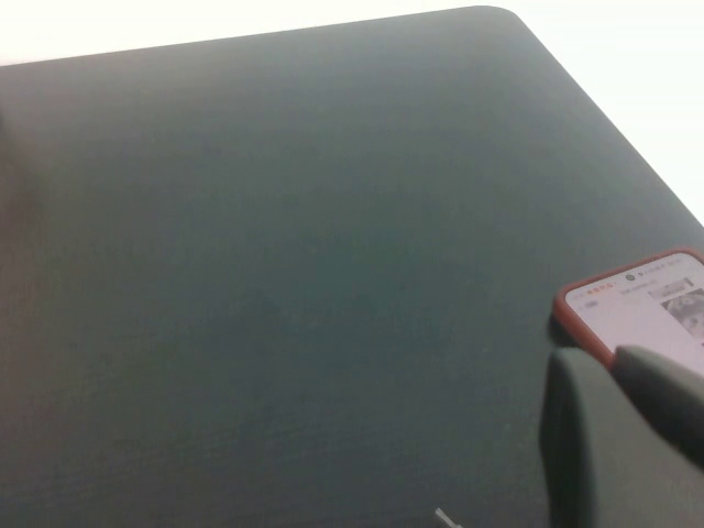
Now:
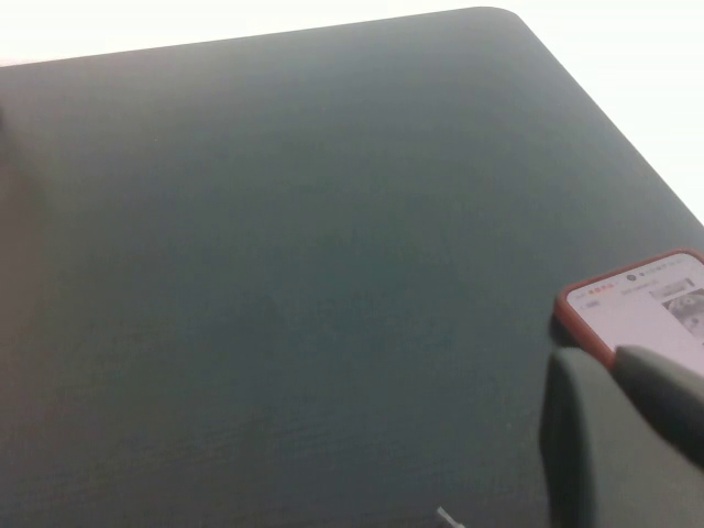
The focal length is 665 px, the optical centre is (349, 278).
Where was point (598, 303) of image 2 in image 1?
[597, 303]
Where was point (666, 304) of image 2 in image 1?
[664, 304]
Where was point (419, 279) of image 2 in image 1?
[418, 279]
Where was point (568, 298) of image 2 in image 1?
[566, 298]
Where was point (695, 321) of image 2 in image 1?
[694, 321]
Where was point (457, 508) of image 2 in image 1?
[456, 509]
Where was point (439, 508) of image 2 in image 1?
[437, 509]
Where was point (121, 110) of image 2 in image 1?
[118, 109]
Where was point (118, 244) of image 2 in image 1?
[115, 244]
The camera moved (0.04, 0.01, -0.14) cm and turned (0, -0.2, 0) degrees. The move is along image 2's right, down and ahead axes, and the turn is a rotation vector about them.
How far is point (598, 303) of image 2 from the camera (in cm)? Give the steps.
Same point in image 1: (597, 303)
Lens distortion: small
Corrected for the turn = (597, 303) rotated by (0, 0.2, 0) degrees = (600, 303)
Parallax in x = 600 − 598 = 2 px, too small to triangulate
Estimated depth ≈ 33.8 cm
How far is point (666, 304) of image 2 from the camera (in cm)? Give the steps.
Same point in image 1: (664, 304)
Lens distortion: small
Corrected for the turn = (664, 304) rotated by (0, 0.2, 0) degrees = (667, 304)
Parallax in x = 667 − 666 = 1 px, too small to triangulate
Estimated depth ≈ 33.6 cm
